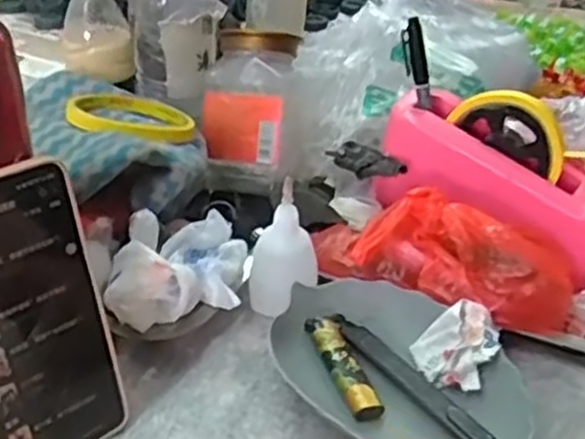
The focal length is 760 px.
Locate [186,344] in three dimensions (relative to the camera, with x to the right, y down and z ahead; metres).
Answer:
(-0.068, 0.080, 0.484)

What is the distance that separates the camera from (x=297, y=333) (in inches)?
19.18

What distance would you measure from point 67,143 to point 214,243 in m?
0.121

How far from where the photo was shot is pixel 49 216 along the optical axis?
378 millimetres

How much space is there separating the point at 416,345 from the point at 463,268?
5.9 centimetres

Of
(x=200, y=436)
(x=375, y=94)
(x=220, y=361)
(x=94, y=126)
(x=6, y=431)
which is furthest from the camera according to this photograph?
(x=375, y=94)

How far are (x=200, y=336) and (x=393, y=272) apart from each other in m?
0.134

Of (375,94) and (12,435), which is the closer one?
(12,435)

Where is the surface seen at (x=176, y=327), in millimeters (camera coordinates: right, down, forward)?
(-73, 68, 478)

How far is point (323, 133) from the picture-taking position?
0.650 meters

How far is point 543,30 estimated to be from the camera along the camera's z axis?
101.1cm

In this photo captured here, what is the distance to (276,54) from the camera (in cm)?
60.0

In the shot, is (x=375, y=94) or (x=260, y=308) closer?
(x=260, y=308)

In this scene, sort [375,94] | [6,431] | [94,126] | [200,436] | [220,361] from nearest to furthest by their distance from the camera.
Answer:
1. [6,431]
2. [200,436]
3. [220,361]
4. [94,126]
5. [375,94]

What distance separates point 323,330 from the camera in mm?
485

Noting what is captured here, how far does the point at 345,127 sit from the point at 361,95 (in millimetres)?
31

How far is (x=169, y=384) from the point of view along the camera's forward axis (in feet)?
1.529

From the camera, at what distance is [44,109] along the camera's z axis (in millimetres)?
593

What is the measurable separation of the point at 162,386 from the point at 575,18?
0.842 meters

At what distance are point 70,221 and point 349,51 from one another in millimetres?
347

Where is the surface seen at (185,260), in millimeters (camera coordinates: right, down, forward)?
(-71, 27, 498)

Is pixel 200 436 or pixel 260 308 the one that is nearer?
pixel 200 436

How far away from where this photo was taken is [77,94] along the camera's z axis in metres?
0.597
